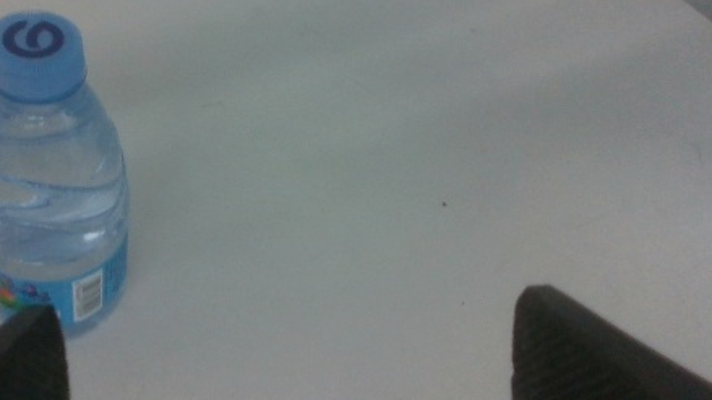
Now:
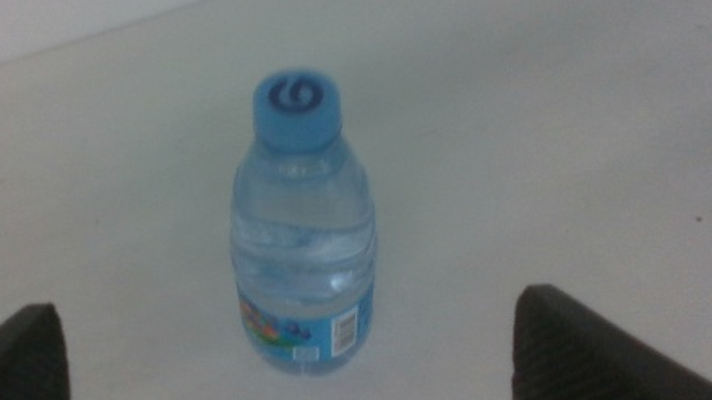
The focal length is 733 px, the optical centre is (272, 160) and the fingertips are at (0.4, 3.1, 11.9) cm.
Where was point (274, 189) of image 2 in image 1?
[11, 141]
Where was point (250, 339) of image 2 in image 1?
out of view
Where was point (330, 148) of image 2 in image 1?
[72, 97]
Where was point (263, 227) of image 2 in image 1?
out of view
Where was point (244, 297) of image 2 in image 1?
out of view
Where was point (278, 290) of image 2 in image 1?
[14, 250]
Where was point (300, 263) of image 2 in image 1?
[40, 222]
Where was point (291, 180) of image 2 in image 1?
[29, 132]
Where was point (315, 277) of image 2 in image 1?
[55, 238]
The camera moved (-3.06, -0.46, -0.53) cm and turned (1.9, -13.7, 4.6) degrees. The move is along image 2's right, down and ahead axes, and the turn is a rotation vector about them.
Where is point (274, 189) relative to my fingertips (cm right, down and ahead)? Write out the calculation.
Same point in image 1: (11, 141)
Lens distortion: small
Corrected for the turn = (11, 141) rotated by (-1.9, 13.7, -4.6) degrees = (196, 179)
Parallax in x = 196 - 274 = -78 px
Pixels from centre = 196 - 272 = -76 px
Depth = (focal length * move right - pixels from centre * move ahead) / parallax = (733 * (-3.06) - (-76) * (-0.53)) / (-78) = (-2242.98 - 40.28) / (-78) = -2283.26 / (-78) = 29.3 cm
Right of the camera = (x - centre x) * depth / focal length = (274 - 272) * 29.3 / 733 = 0.1 cm
Down from the camera = (y - centre y) * depth / focal length = (189 - 160) * 29.3 / 733 = 1.2 cm
From the fingertips = (right, down, depth) - fingertips = (0.1, 1.2, 29.3) - (0.4, 3.1, 11.9) = (-0.3, -1.9, 17.4) cm
Between the fingers? no
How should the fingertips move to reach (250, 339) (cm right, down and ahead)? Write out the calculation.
Same point in image 1: out of view, so can't triangulate
Estimated depth ~ 37.8 cm
Right of the camera = (x - centre x) * depth / focal length = (250 - 272) * 37.8 / 733 = -1.1 cm
Down from the camera = (y - centre y) * depth / focal length = (339 - 160) * 37.8 / 733 = 9.2 cm
From the fingertips = (right, down, depth) - fingertips = (-1.1, 9.2, 37.8) - (0.4, 3.1, 11.9) = (-1.5, 6.1, 25.9) cm
Between the fingers? no
